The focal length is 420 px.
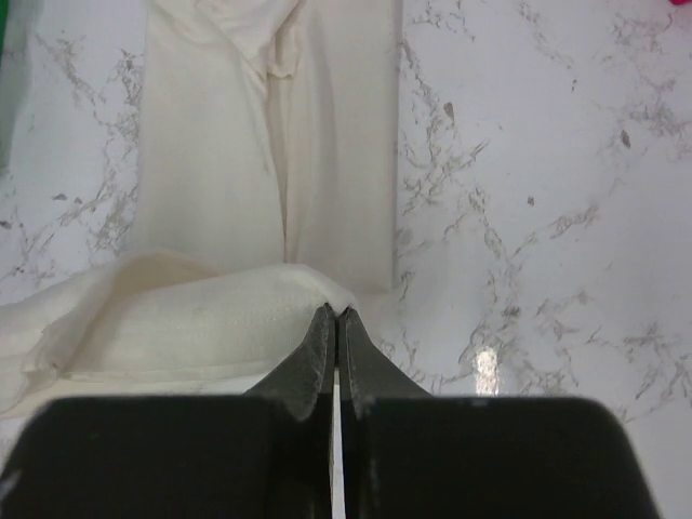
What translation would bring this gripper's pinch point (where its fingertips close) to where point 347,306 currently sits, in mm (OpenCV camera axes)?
(3, -3, 16)

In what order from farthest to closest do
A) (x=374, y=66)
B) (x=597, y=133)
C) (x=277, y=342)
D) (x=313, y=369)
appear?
(x=374, y=66) → (x=597, y=133) → (x=277, y=342) → (x=313, y=369)

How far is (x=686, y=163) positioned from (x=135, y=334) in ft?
1.211

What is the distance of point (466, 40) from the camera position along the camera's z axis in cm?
33.6

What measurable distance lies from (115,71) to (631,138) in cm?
44.6

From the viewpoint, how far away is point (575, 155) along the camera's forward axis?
31.0cm

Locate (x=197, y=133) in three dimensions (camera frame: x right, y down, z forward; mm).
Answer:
(-130, -112, 372)

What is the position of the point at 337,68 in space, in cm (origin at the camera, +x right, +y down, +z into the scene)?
(-0.5, -16.1, 35.4)

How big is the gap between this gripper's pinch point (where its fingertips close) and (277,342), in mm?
56

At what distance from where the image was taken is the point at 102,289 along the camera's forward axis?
0.197 m

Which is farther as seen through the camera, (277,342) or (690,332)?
(690,332)

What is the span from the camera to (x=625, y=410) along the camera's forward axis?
0.284 m

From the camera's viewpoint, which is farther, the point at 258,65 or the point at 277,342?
the point at 258,65

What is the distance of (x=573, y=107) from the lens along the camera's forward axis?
1.032ft

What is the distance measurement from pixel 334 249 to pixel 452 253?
91 mm

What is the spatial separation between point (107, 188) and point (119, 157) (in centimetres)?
3.1

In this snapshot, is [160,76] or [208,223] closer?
[208,223]

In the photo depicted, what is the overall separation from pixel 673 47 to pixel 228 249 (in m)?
0.370

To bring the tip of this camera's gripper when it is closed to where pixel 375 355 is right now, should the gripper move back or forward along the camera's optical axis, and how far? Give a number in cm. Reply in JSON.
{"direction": "back", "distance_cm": 4.8}

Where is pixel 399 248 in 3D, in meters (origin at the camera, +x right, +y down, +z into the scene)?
(0.043, -0.010, 0.326)

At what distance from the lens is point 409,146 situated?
1.098ft

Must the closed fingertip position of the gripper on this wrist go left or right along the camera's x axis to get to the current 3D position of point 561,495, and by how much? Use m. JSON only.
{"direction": "right", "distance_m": 0.017}

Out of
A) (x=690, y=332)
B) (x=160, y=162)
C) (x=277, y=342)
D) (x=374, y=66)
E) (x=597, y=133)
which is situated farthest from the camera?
(x=160, y=162)

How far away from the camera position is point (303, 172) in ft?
1.143

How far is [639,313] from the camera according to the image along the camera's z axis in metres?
0.289

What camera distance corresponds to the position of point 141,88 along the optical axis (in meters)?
0.389

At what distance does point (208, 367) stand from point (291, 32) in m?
0.300
